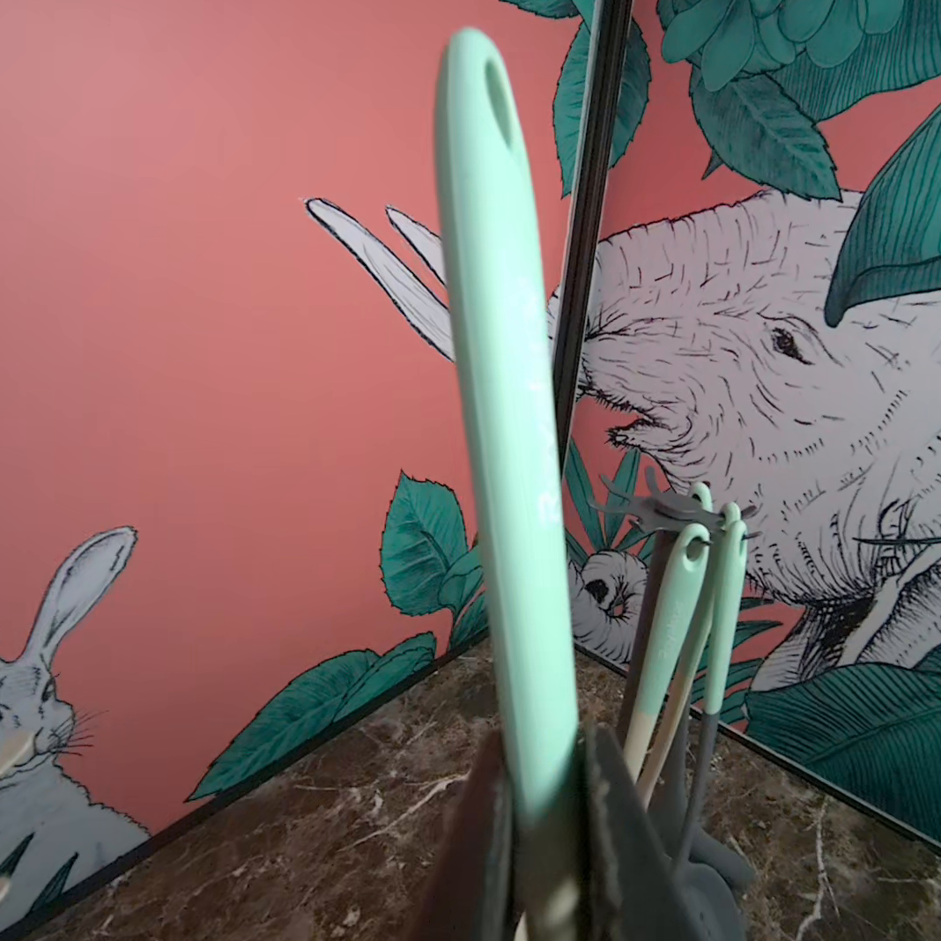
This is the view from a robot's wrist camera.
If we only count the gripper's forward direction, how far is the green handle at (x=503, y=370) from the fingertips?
That'd be 0.4 inches.
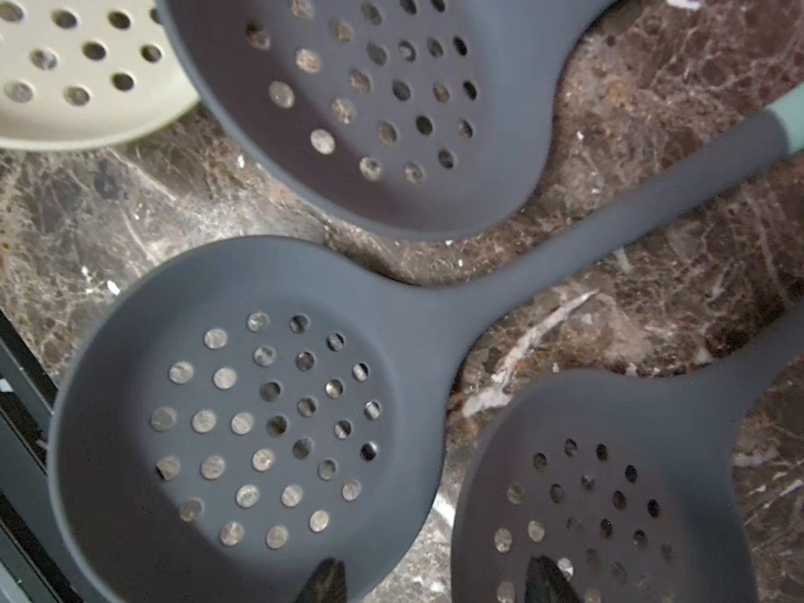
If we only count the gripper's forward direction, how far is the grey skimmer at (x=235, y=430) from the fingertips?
That'd be 1.5 inches.
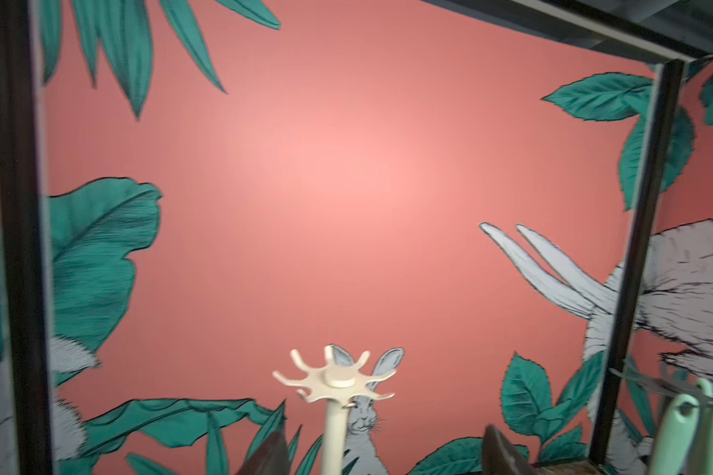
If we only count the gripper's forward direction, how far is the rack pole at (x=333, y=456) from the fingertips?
That'd be 4.0 inches.
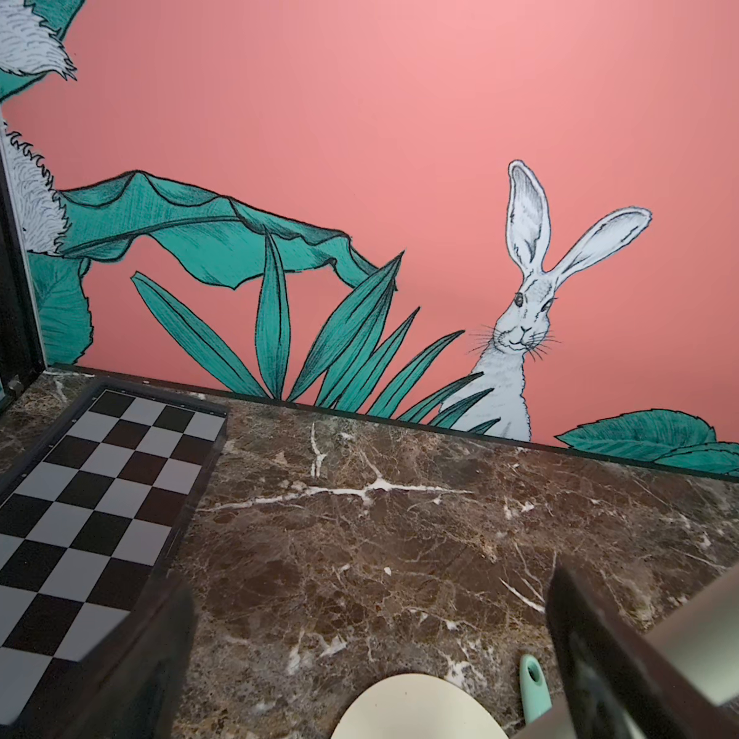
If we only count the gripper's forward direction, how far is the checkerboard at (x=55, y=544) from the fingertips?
That'd be 4.9 inches.
